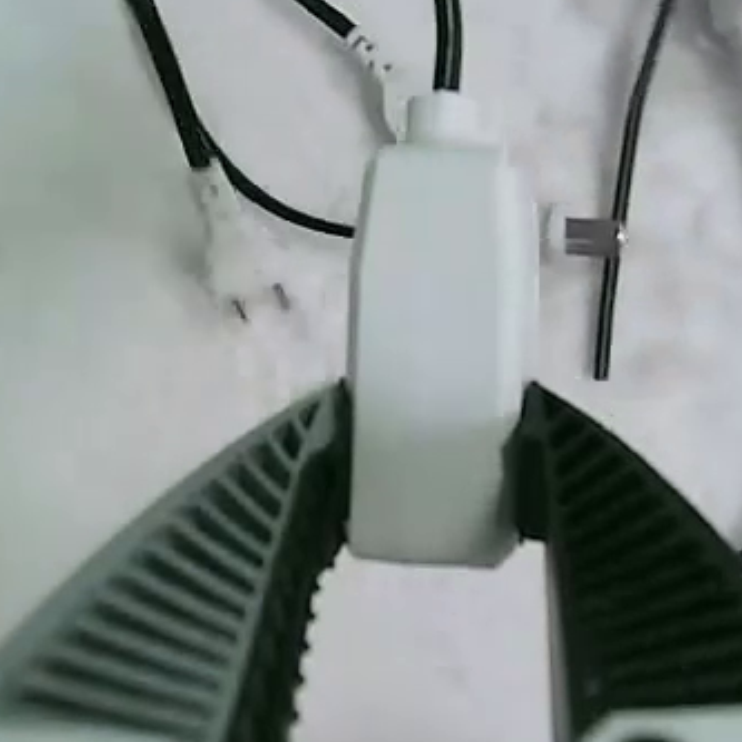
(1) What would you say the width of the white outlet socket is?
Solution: 22 mm
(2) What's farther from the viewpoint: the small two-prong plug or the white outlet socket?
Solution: the small two-prong plug
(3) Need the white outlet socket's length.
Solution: 60 mm
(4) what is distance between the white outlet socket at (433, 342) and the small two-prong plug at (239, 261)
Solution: 167 mm
